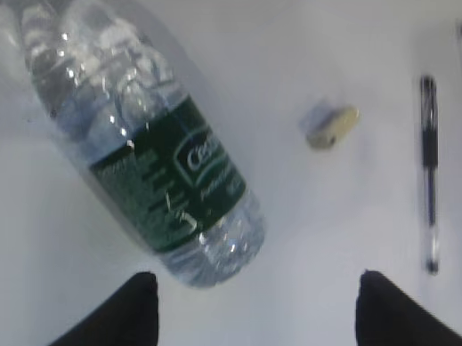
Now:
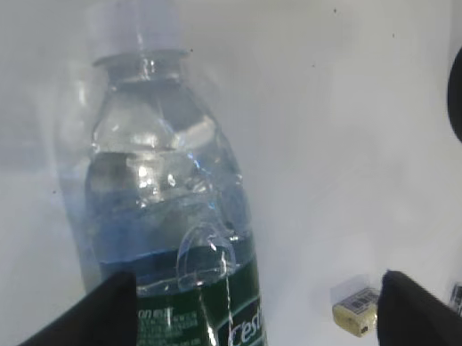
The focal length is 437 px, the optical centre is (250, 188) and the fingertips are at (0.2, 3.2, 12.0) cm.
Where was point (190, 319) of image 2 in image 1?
[151, 155]
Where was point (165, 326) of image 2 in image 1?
[135, 168]
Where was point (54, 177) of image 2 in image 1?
[24, 108]
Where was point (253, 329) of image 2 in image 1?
[208, 150]
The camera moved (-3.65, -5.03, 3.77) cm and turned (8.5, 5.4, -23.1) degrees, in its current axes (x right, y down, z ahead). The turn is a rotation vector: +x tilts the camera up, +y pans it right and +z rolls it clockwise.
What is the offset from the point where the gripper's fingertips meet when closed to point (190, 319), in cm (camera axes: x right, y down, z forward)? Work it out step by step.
Same point in image 1: (151, 155)
Lens distortion: small
With the camera's turn undone = (151, 155) rotated by (-8.5, -5.4, 23.1) degrees = (117, 173)
Shift in y = 173 - 319 = -146 px
Pixels from centre = 173 - 188 = -15 px
Depth = (focal length * move down - pixels from centre * move ahead) / shift = (437 * (-5.03) - (-15) * 3.77) / (-146) = (-2198.11 - (-56.55)) / (-146) = -2141.56 / (-146) = 14.7 cm
Right of the camera = (x - centre x) * depth / focal length = (190 - 250) * 14.7 / 437 = -2.0 cm
Down from the camera = (y - centre y) * depth / focal length = (319 - 188) * 14.7 / 437 = 4.4 cm
Offset = (right, down, depth) - fingertips = (-2.0, 4.4, 14.7) - (0.2, 3.2, 12.0) = (-2.2, 1.2, 2.7) cm
Is that point where the fingertips would close? no
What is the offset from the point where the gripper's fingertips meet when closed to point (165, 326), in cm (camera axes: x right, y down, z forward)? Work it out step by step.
Same point in image 1: (135, 168)
Lens distortion: small
With the camera's turn undone = (135, 168) rotated by (-8.5, -5.4, 23.1) degrees = (96, 179)
Shift in y = 179 - 326 = -147 px
Pixels from centre = 179 - 188 = -9 px
Depth = (focal length * move down - pixels from centre * move ahead) / shift = (437 * (-5.03) - (-9) * 3.77) / (-147) = (-2198.11 - (-33.93)) / (-147) = -2164.18 / (-147) = 14.7 cm
Right of the camera = (x - centre x) * depth / focal length = (165 - 250) * 14.7 / 437 = -2.9 cm
Down from the camera = (y - centre y) * depth / focal length = (326 - 188) * 14.7 / 437 = 4.6 cm
Offset = (right, down, depth) - fingertips = (-2.9, 4.6, 14.7) - (0.2, 3.2, 12.0) = (-3.1, 1.4, 2.7) cm
Is that point where the fingertips would close? no
